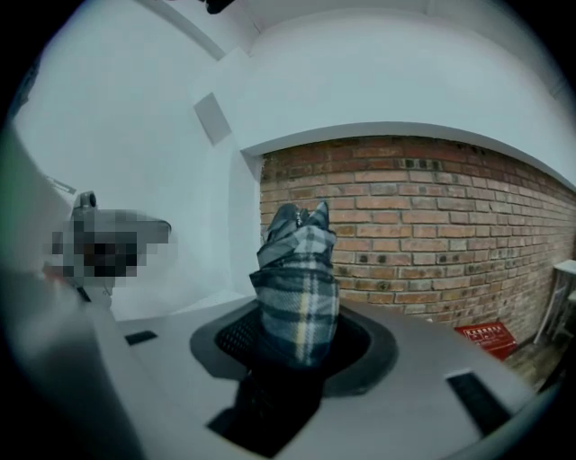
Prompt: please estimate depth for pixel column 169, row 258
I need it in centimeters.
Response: 42.9 cm

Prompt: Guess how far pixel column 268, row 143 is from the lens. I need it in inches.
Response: 21.6 in

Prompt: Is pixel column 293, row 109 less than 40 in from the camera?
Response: yes

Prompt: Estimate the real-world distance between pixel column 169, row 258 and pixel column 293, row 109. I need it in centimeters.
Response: 81.1 cm

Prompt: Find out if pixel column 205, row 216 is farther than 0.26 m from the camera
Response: yes

